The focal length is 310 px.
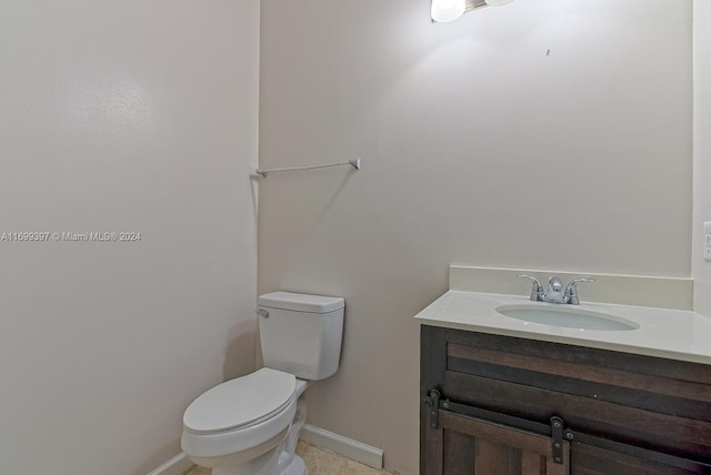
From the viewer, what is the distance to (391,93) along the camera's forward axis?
146cm

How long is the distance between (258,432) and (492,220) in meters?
1.17

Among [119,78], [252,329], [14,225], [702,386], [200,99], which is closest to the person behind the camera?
[702,386]

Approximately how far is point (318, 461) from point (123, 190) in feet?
4.92

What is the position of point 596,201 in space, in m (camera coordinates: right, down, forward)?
(0.85, -0.13, 1.11)

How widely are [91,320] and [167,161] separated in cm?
70

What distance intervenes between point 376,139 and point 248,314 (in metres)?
1.21

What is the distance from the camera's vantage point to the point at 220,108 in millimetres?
1638

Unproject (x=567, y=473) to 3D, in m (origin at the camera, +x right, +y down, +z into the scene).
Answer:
(0.50, 0.55, 0.74)

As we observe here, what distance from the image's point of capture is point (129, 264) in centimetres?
127

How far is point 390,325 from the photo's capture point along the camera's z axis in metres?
1.46

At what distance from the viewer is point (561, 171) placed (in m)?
1.15

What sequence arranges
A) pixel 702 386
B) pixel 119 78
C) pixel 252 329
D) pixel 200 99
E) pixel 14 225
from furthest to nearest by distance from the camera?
pixel 252 329, pixel 200 99, pixel 119 78, pixel 14 225, pixel 702 386

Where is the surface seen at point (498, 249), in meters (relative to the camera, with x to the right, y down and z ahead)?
(0.57, 0.05, 1.25)

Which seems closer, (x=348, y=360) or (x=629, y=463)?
(x=629, y=463)

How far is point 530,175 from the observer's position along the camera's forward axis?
1.20m

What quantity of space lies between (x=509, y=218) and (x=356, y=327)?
0.85m

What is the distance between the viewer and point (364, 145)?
4.99 feet

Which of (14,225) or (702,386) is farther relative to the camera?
(14,225)

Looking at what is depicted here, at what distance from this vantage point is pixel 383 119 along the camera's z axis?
1.48 metres

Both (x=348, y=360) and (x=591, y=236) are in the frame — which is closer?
(x=591, y=236)

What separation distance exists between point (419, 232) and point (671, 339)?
842 mm

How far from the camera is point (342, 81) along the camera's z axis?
1.59 meters
